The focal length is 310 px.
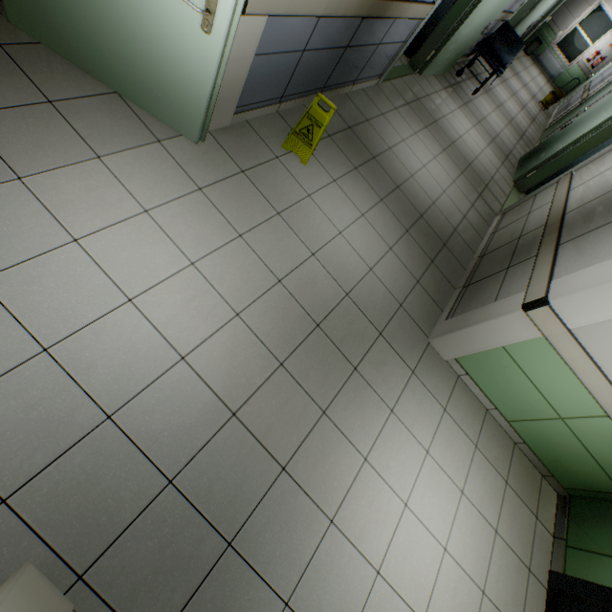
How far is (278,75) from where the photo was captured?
9.57 ft

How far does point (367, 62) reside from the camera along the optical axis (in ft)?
13.3

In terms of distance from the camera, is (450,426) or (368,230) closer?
(450,426)

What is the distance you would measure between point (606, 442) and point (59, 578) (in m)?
4.08

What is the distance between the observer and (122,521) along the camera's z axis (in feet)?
5.17

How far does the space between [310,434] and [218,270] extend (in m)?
1.41

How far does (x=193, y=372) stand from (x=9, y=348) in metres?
0.93

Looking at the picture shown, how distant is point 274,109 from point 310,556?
400 cm

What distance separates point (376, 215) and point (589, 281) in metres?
2.07

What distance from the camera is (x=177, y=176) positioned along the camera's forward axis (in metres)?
2.47

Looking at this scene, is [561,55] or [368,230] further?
[561,55]

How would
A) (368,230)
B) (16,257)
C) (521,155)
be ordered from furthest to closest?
(521,155)
(368,230)
(16,257)

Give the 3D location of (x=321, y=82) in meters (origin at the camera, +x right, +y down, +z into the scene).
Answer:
(0.19, -2.65, 3.63)

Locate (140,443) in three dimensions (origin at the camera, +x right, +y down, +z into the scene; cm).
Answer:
(-94, 78, 173)

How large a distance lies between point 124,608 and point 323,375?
1689 millimetres

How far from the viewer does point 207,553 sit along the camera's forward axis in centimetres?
170

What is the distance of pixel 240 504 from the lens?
1866mm

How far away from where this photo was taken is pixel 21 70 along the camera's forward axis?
2154 mm

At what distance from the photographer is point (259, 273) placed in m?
2.53

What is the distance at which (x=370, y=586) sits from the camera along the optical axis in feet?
6.80

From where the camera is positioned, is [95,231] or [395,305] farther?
[395,305]

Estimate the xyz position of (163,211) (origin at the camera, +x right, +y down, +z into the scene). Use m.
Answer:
(-1.07, -0.71, 2.30)

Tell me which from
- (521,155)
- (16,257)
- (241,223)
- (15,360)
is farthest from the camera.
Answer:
(521,155)
